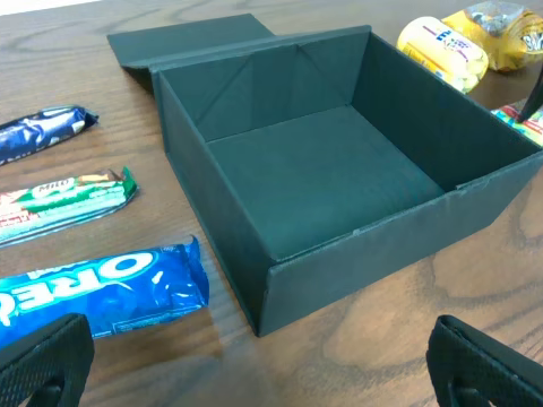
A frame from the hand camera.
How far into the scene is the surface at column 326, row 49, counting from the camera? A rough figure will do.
316 mm

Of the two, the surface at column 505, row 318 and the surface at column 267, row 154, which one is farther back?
the surface at column 267, row 154

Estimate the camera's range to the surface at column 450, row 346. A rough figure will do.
85 mm

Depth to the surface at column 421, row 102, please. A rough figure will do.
305 mm

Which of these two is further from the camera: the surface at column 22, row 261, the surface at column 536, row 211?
the surface at column 536, row 211

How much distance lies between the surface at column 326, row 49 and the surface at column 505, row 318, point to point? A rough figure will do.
243 mm

